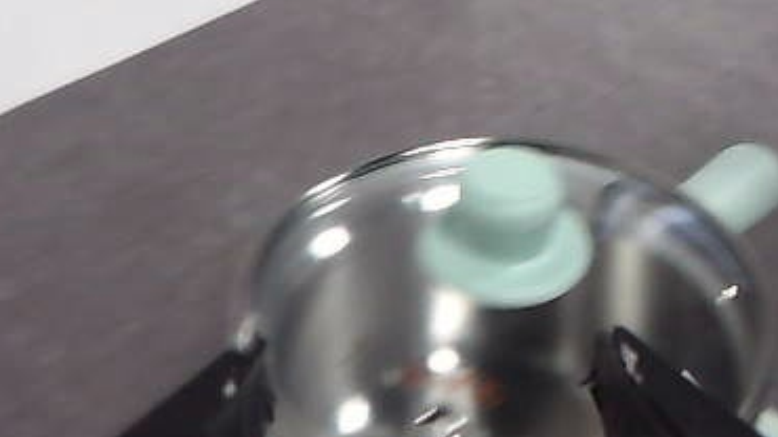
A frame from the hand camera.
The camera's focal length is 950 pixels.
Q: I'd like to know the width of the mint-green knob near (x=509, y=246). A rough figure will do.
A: 0.04 m
